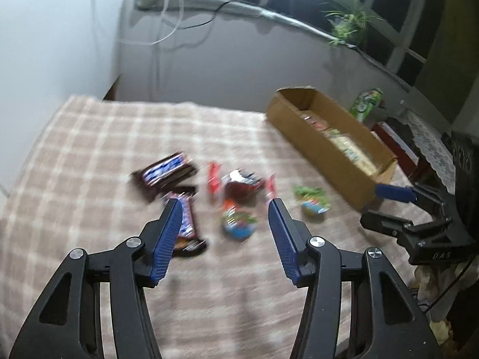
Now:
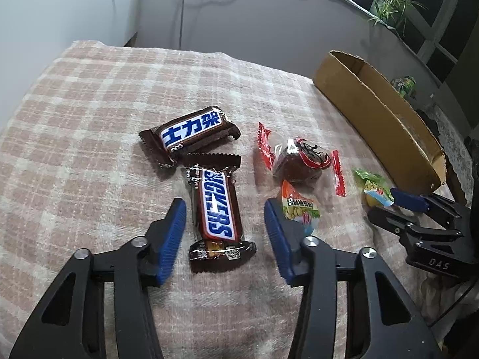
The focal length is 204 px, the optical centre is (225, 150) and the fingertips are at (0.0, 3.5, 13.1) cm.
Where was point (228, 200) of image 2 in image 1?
[189, 214]
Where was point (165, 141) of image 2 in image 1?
[148, 179]
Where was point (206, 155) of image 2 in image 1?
[175, 186]
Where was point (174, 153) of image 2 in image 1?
[154, 186]
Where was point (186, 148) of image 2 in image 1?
[162, 182]
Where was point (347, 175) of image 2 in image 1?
[286, 192]
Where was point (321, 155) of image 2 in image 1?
[255, 180]
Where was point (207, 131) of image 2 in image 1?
[175, 170]
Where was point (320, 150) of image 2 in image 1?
[255, 176]
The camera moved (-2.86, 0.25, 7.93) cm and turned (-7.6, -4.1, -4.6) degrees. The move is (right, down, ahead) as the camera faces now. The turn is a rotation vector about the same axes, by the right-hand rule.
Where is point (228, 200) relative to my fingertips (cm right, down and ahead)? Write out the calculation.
Same point in image 1: (189, 214)
Lens distortion: too large to triangulate
Depth by eye ≈ 12.3 cm
Right of the camera = (x - centre x) × depth / focal length = (228 - 225) × 12.3 / 204 = 0.2 cm
Down from the camera = (y - centre y) × depth / focal length = (200 - 150) × 12.3 / 204 = 3.0 cm
Offset = (right, down, depth) - fingertips = (0.2, 3.0, 12.3) - (0.0, 3.5, 13.1) = (0.2, -0.5, -0.8) cm
Between the fingers? yes
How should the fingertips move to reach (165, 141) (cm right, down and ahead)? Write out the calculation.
Same point in image 1: (148, 179)
Lens distortion: small
Without the rotation = (148, 179) rotated by (7.6, 4.1, 4.6) degrees = (164, 146)
Parallax in y = 146 - 141 = 5 px, too small to triangulate
Depth by eye ≈ 14.1 cm
Right of the camera ≈ -4.3 cm
Down from the camera ≈ -0.7 cm
Offset = (right, down, depth) - fingertips = (-4.3, -0.7, 14.1) - (0.0, 3.5, 13.1) = (-4.3, -4.2, 1.0) cm
Between the fingers? no
